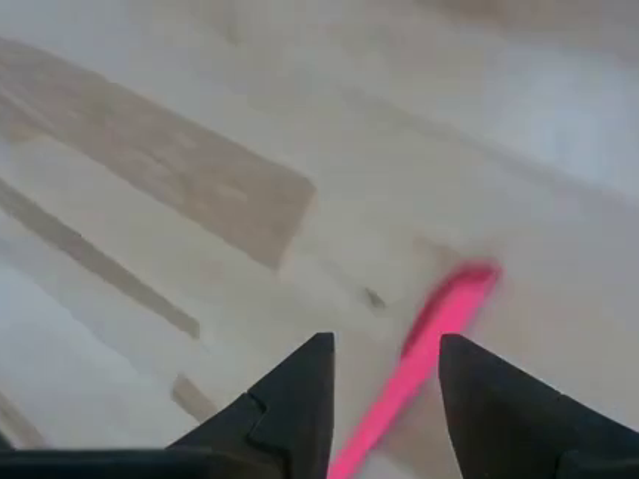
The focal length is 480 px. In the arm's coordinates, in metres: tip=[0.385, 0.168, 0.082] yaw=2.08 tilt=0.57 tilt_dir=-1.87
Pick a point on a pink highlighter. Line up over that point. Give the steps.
Pink highlighter: at (457, 297)
Going straight down, the gripper lands at: (462, 323)
Error right in the picture ≈ -0.001 m
Error up in the picture ≈ 0.010 m
Picture right, in the arm's axes = (cos(yaw), sin(yaw)) = (cos(2.08), sin(2.08)) = (-0.487, 0.873)
Picture up, in the arm's axes = (-sin(yaw), cos(yaw)) = (-0.873, -0.487)
Move = error right × picture right + error up × picture up = -0.001 × (-0.487, 0.873) + 0.010 × (-0.873, -0.487) = (-0.008, -0.006) m
Goal = tip + move = (0.385, 0.168) + (-0.008, -0.006) = (0.377, 0.162) m
Distance to move = √((-0.008)² + (-0.006)²) = 0.010 m
Lined up before the move (within 0.02 m)? 0.010 < 0.02, so yes
